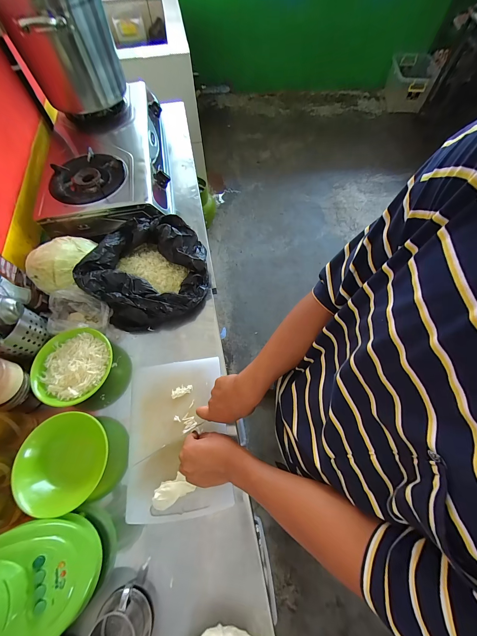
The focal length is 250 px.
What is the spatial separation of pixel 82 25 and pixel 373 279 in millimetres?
1049

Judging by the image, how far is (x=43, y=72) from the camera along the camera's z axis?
72.5 cm

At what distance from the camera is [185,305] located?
0.630m

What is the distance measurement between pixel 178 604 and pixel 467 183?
70.5 centimetres

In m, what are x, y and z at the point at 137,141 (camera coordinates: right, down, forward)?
(-0.383, -0.667, 0.948)

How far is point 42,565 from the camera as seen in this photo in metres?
0.391

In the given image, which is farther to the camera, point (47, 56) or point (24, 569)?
point (47, 56)

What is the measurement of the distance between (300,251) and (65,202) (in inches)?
52.79

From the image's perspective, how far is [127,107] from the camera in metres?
0.908

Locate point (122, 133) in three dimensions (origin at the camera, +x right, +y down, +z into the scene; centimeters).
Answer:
(-41.7, -66.6, 90.6)

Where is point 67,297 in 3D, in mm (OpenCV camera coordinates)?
(-399, -47, 587)

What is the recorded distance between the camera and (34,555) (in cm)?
39.8

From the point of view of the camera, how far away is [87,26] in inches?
27.72

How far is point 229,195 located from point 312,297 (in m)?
1.754

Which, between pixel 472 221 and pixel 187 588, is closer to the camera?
pixel 472 221

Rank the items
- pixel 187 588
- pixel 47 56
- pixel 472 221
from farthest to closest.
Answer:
1. pixel 47 56
2. pixel 187 588
3. pixel 472 221

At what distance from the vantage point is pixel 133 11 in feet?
4.300

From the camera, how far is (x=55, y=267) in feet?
1.970

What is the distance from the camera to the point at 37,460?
47.0 cm

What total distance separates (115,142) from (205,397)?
958 millimetres

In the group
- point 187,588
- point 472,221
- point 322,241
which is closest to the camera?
point 472,221

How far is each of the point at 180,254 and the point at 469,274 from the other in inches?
22.37

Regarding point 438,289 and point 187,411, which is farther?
point 187,411
